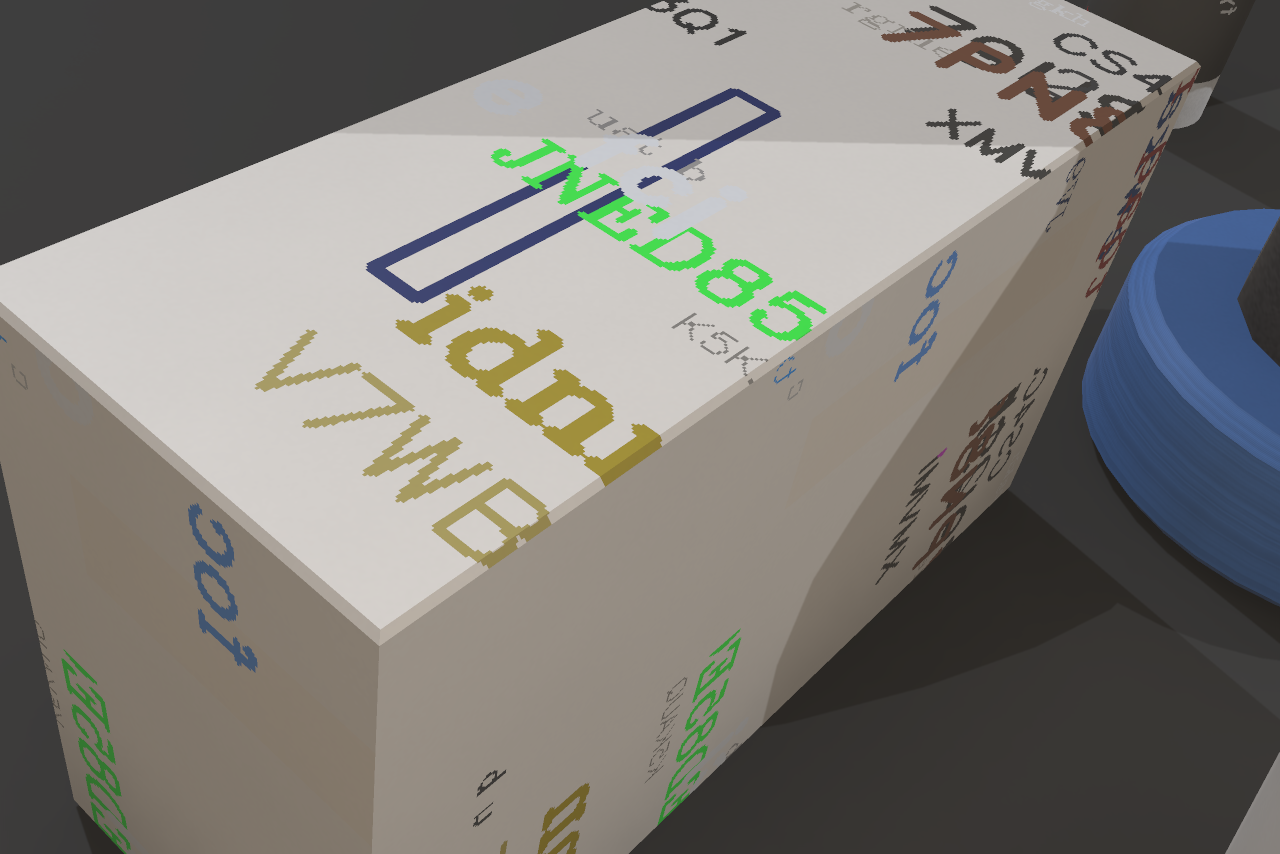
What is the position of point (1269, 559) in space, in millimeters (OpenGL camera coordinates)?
(119, -25, -268)

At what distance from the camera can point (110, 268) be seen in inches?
5.86

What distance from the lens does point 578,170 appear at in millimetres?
176

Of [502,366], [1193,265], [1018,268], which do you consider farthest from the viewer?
[1193,265]

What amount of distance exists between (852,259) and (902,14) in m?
0.07

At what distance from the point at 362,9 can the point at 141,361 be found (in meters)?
0.28

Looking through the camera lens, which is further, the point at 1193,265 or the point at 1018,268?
the point at 1193,265

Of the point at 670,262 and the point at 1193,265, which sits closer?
the point at 670,262

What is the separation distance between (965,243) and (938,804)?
98mm

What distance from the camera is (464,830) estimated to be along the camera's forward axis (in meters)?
0.16

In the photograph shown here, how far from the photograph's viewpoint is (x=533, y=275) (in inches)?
6.25

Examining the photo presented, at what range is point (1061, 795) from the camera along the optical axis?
236mm

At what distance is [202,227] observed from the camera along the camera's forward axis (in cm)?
15.6

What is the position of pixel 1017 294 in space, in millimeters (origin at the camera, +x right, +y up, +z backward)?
(57, 20, -215)

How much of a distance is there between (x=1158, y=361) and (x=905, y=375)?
10.6 centimetres

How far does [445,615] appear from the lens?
0.412 feet

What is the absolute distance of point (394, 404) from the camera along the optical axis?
14.0 cm

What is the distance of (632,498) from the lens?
14.4cm

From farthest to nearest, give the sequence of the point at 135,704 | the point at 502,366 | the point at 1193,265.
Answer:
the point at 1193,265, the point at 135,704, the point at 502,366

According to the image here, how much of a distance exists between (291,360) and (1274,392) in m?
0.20

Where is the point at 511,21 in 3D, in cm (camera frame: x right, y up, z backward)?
(-3.7, 11.6, -40.6)

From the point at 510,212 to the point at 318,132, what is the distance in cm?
19.9

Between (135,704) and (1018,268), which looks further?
(1018,268)
